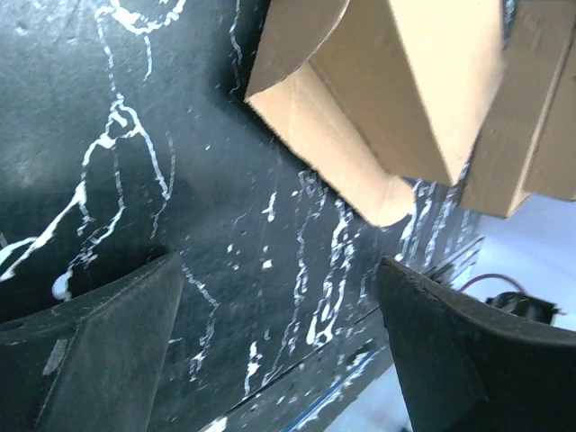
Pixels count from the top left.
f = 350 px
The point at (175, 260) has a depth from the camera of 14.0 cm.
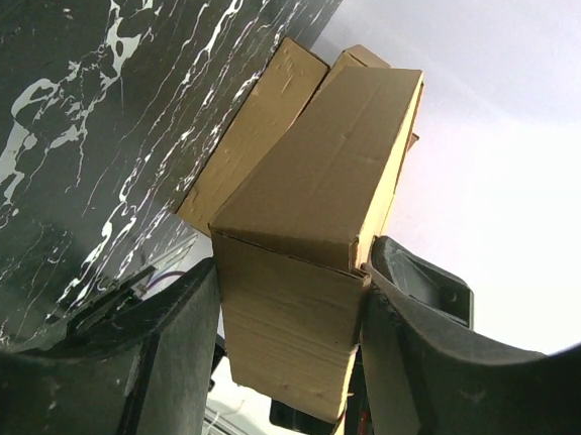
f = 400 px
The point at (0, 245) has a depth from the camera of 19.9 cm.
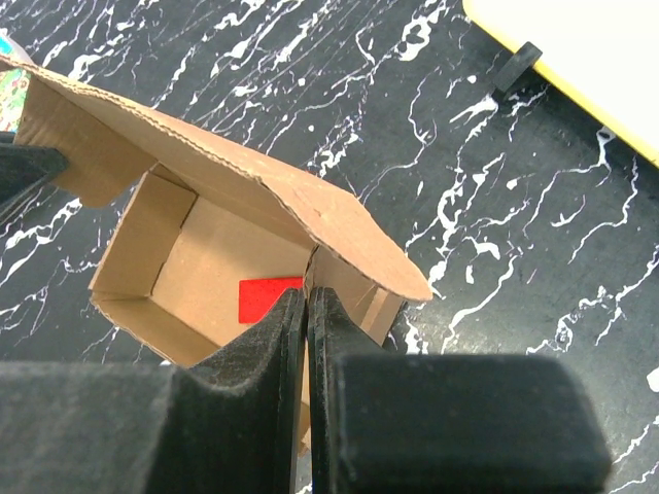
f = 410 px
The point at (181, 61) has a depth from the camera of 38.7 cm.
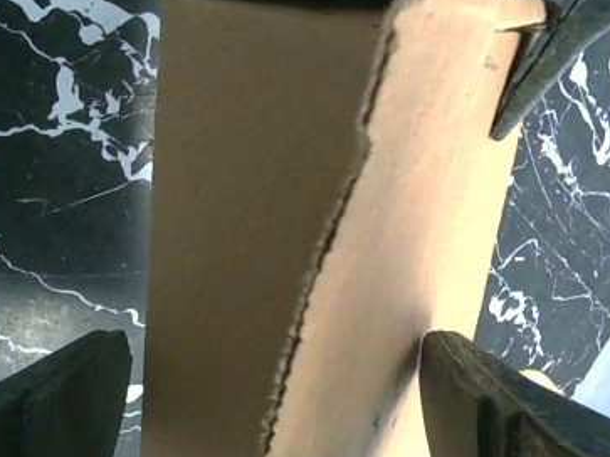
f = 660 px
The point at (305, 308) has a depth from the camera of 8.0 cm.
